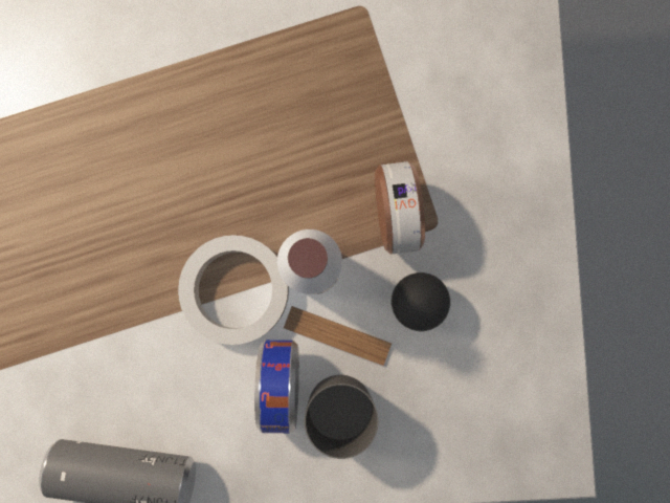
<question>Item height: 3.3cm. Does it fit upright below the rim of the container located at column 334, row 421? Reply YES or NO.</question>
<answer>YES.</answer>
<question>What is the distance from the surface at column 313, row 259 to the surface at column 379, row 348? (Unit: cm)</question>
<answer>19.5cm.</answer>
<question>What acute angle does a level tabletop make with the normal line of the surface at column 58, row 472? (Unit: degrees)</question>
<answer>80 deg.</answer>
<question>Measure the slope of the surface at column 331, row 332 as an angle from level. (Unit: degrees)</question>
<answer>0 deg.</answer>
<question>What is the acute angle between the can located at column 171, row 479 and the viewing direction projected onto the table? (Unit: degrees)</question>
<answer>87 deg.</answer>
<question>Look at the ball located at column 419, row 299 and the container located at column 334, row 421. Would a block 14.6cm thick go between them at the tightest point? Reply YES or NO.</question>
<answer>NO.</answer>
